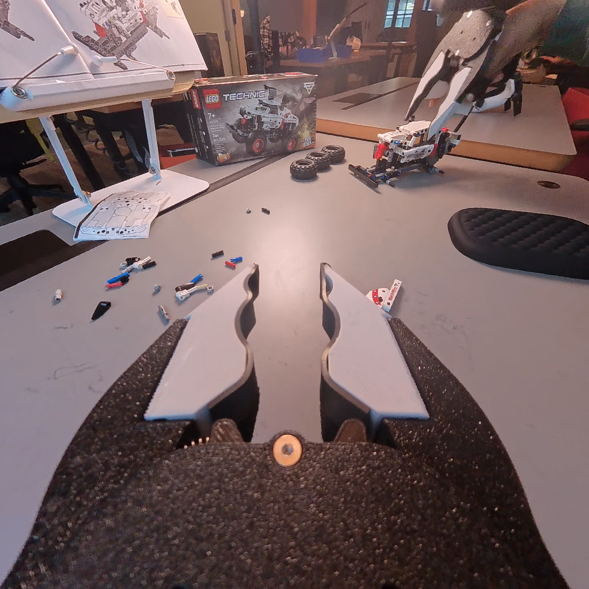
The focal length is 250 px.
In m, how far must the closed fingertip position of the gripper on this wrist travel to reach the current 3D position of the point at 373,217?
0.297

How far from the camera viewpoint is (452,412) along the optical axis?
0.064 meters

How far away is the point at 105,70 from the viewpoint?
32.0 centimetres

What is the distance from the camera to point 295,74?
550mm

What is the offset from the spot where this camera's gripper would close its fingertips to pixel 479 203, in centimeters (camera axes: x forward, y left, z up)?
(27.2, -31.8, 14.2)

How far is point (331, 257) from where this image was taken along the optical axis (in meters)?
0.327

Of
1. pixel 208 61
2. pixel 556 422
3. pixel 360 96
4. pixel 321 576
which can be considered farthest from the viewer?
pixel 208 61

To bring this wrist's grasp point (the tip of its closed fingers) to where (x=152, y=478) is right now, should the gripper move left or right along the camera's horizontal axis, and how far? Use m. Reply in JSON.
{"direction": "left", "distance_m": 0.028}

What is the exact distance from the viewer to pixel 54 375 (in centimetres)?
21.5

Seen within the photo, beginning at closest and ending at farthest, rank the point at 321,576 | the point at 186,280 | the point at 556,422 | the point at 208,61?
the point at 321,576, the point at 556,422, the point at 186,280, the point at 208,61

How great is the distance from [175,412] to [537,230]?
17.96 inches

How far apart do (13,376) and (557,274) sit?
570 mm

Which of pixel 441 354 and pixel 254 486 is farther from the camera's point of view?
pixel 441 354

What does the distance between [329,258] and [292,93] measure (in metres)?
0.448

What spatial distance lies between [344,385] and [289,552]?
1.49 inches

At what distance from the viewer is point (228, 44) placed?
3.910 meters

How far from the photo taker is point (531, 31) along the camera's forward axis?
34.3 centimetres

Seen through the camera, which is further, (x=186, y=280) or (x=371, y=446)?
(x=186, y=280)

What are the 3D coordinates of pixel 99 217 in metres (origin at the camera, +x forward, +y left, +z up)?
(0.378, 0.299, 0.118)

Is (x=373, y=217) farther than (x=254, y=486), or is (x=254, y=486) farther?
(x=373, y=217)

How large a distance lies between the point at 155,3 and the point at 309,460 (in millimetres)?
586

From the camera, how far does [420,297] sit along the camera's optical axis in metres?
0.276

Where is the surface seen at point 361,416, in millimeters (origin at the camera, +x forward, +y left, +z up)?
(66, -18, -32)

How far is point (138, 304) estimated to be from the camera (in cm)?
27.1

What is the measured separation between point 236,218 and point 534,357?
40.0 cm

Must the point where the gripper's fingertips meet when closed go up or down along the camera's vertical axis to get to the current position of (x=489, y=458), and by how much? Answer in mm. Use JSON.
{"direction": "down", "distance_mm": 51}

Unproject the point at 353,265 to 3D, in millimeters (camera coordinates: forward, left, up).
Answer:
(315, -75, 37)
